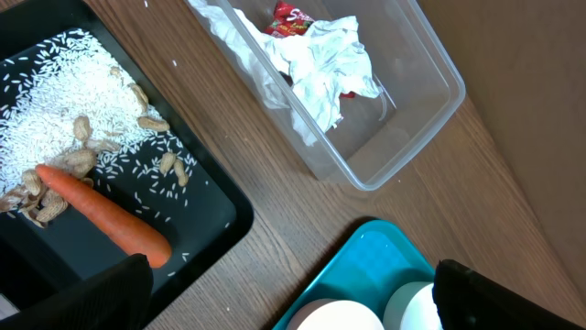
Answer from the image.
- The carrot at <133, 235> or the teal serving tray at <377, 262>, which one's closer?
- the carrot
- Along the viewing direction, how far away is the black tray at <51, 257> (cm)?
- 26.3 cm
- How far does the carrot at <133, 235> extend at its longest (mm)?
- 137 mm
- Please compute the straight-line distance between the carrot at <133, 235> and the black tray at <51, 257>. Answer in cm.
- 7.6 cm
